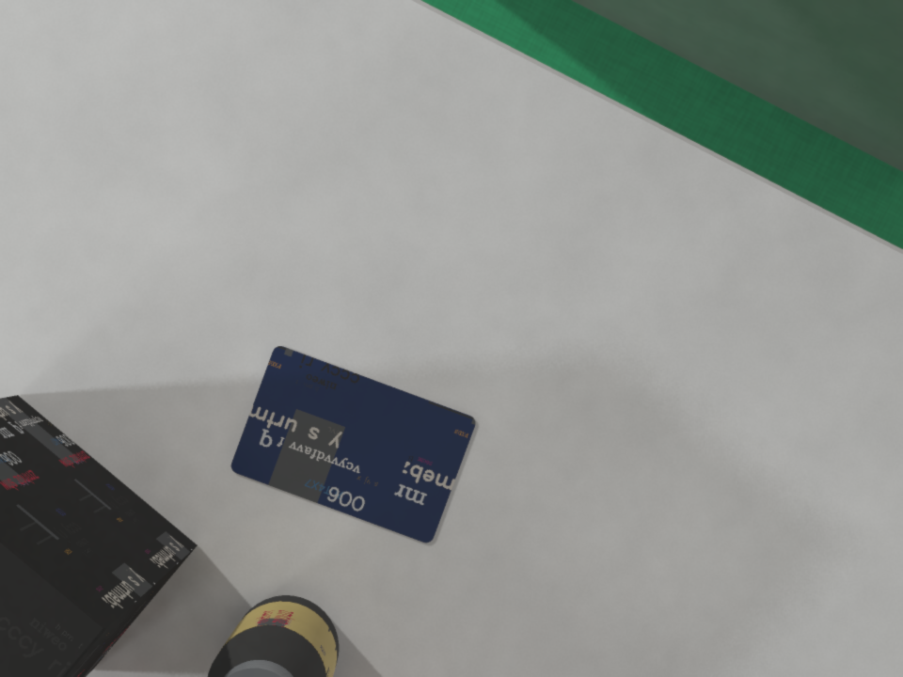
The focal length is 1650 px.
I'd like the distance from the camera to the point at (562, 92). I need it in centimetres. Reply in plain English.
Answer:
The camera is 65.8 centimeters from the point at (562, 92).
Tell me the distance from the camera to the point at (483, 31). I need it in centimetres. Reply in plain English.
Answer:
Depth: 151.3 centimeters.
Is the camera closer to the point at (278, 674) than to the card located at (353, 444)?
Answer:
Yes
How much depth separates the point at (29, 653) from the point at (497, 355), in centimetres? Reply in plain English.
Answer:
By about 17.4 centimeters.
Where along the depth axis is the point at (324, 497), counting from the camera, in centimetres? Reply in plain English.
Answer:
The camera is 65.9 centimeters from the point at (324, 497).
